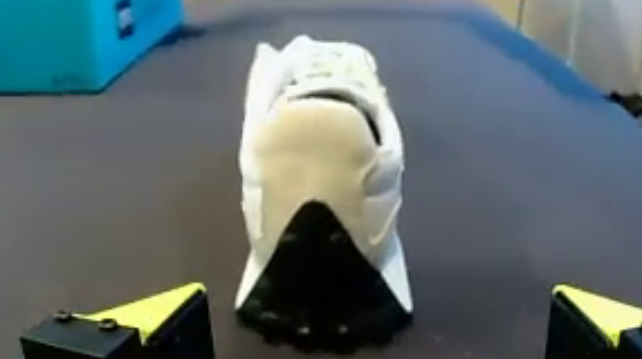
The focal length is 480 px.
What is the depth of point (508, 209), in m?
0.34
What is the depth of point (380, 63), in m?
0.65
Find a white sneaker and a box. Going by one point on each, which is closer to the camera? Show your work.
White sneaker: at (319, 126), depth: about 19.1 cm
Box: at (63, 25), depth: about 46.7 cm
Depths: 19.1 < 46.7
Closer to the camera: white sneaker
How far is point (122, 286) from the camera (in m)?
0.24
